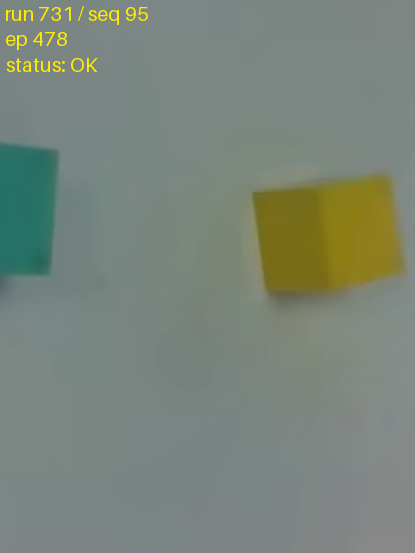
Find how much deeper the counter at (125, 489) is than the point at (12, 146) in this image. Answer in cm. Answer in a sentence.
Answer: Depth difference is 7.5 cm.
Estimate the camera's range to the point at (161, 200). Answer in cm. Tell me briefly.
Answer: Approximately 44.4 cm.
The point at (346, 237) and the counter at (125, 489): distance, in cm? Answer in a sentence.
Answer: That's roughly 12.7 cm.
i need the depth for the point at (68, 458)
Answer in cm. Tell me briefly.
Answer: 41.8 cm or so.
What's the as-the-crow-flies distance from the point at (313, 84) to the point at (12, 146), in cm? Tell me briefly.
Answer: roughly 17.8 cm
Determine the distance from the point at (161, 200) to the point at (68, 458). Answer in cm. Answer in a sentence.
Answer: They're about 10.1 cm apart.
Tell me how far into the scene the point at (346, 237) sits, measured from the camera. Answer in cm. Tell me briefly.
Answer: About 45.9 cm from the camera.
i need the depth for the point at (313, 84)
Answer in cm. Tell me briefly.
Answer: Somewhere near 49.7 cm.
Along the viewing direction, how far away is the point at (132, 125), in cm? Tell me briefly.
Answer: Approximately 43.4 cm.
